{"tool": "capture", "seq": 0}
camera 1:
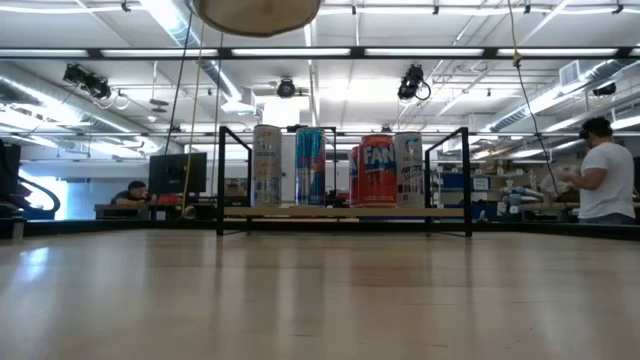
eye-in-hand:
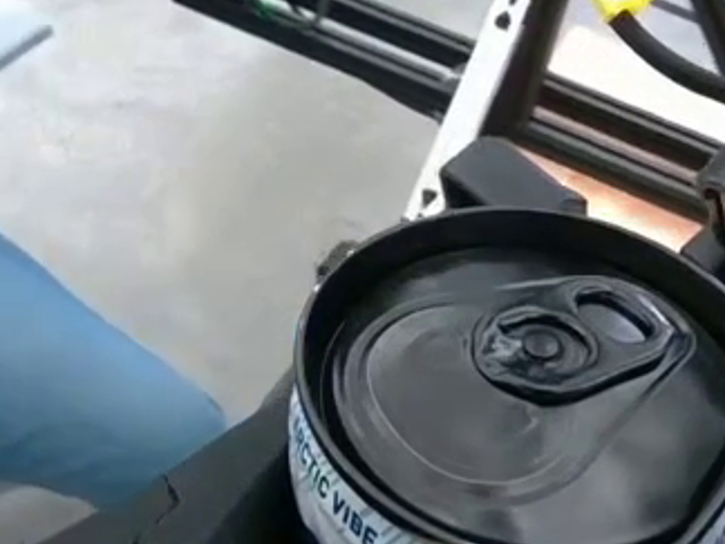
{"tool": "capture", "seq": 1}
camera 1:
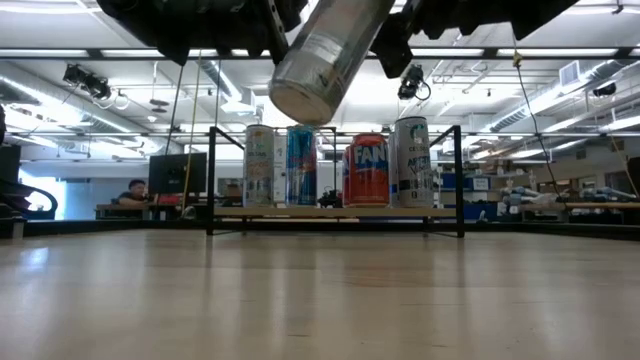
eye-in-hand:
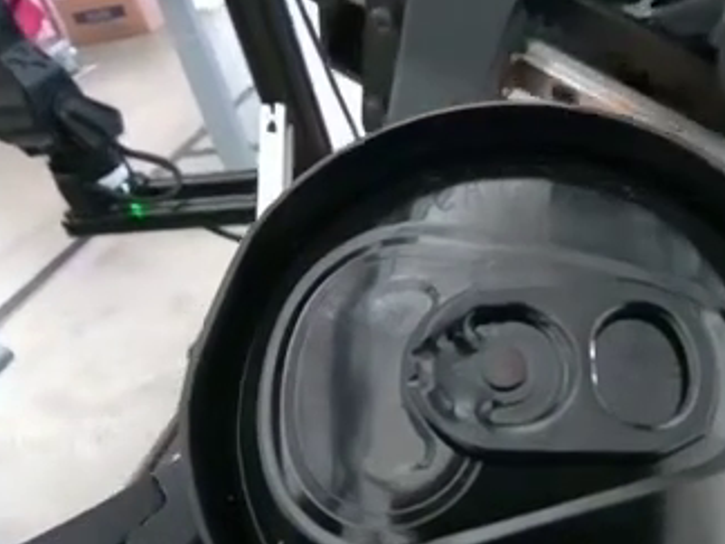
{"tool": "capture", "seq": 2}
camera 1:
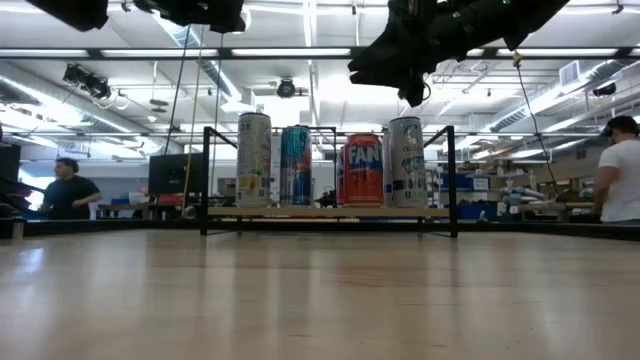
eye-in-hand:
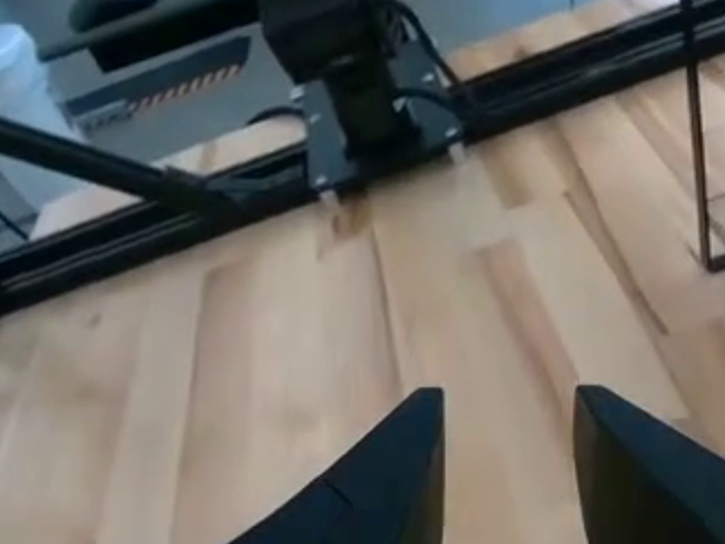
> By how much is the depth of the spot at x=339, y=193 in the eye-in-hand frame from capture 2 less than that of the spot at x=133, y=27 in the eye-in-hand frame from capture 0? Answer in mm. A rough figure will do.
1417 mm
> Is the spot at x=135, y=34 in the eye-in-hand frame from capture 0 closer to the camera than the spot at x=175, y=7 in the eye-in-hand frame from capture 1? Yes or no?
Yes
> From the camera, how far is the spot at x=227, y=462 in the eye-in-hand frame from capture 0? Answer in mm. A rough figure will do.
80 mm
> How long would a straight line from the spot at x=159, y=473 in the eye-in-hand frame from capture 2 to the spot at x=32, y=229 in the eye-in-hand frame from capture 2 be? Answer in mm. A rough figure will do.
402 mm
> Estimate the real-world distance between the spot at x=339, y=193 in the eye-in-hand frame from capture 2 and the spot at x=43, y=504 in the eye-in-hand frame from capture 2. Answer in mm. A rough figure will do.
303 mm
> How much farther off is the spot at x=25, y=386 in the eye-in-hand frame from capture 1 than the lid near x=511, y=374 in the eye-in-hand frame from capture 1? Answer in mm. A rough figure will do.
2079 mm
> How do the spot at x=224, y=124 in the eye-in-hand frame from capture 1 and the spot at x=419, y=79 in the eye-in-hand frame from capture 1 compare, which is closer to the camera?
The spot at x=419, y=79 in the eye-in-hand frame from capture 1
